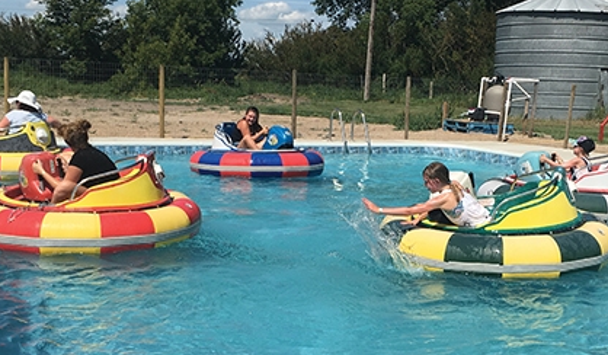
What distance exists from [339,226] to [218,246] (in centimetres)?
180

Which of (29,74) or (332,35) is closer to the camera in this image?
(29,74)

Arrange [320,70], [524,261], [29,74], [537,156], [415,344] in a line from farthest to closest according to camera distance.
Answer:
[320,70] > [29,74] > [537,156] > [524,261] > [415,344]

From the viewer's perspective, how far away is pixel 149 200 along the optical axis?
8.46 m

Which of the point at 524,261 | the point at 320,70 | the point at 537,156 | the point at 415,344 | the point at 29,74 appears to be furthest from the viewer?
the point at 320,70

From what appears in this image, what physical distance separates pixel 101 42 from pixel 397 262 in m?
29.1

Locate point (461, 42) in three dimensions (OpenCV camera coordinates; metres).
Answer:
(7.69, -6.55, 39.45)

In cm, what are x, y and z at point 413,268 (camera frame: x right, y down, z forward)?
(104, 86, 764)

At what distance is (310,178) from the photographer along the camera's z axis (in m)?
13.4

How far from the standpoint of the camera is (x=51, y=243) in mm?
7729

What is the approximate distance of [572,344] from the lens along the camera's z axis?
602 centimetres

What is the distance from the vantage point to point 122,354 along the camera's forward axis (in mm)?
5596

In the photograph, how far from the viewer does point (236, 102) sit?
1148 inches

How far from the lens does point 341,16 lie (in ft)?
186

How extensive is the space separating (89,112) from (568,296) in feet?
58.9

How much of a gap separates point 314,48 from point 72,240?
110 ft

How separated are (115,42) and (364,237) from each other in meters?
28.0

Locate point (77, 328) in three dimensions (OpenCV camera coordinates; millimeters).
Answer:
(-1661, 1109, 6079)

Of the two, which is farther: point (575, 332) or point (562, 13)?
point (562, 13)

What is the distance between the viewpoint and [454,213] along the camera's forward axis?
7633 millimetres

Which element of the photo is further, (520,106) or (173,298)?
(520,106)

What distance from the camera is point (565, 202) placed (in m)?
7.93

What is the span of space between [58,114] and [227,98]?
8.46 m
